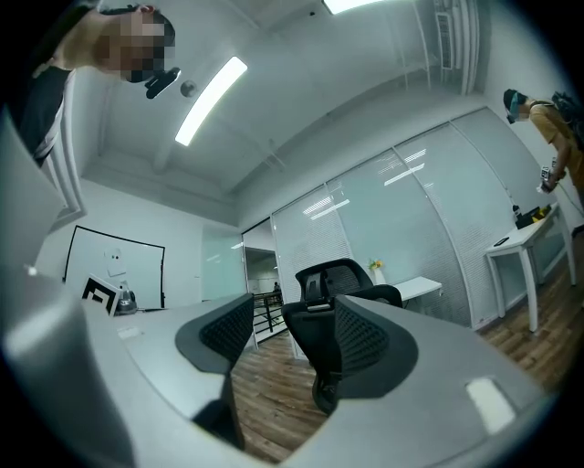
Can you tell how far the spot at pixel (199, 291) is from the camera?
180.2 centimeters.
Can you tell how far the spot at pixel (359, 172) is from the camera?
164.8 centimeters.
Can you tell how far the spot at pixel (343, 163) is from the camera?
181.4 centimeters.
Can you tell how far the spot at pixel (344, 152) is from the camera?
183.5 centimeters.
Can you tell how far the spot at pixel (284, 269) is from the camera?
204.6 centimeters.
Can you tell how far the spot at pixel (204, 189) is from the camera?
257.0 centimeters.
